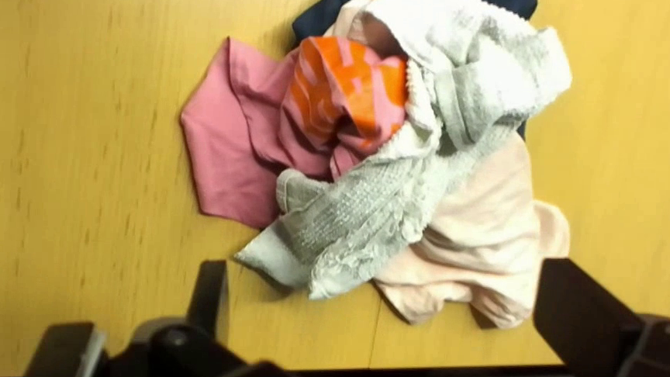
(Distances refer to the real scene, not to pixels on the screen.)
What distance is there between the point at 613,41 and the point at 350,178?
0.377m

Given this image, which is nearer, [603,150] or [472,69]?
[472,69]

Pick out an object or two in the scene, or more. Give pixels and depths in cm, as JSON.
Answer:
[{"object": "peach cloth", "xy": [485, 230], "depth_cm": 54.0}]

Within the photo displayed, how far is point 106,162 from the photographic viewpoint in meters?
0.477

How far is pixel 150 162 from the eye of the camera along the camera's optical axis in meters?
0.490

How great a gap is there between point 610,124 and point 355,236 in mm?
361

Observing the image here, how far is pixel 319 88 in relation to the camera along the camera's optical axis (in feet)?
1.423

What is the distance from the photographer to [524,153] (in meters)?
0.524

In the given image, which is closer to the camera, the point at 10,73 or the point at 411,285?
the point at 10,73

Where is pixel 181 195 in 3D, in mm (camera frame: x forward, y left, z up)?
(505, 139, -7)

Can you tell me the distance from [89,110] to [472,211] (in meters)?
0.345

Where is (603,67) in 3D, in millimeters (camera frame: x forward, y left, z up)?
(636, -281, 126)

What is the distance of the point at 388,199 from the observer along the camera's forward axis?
440mm

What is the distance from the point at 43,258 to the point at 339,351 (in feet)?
1.010

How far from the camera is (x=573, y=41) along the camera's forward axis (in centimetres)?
61.6

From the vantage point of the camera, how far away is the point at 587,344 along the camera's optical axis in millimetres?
136

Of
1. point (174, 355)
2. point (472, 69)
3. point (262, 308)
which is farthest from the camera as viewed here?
point (262, 308)

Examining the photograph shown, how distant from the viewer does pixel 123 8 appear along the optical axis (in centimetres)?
45.8
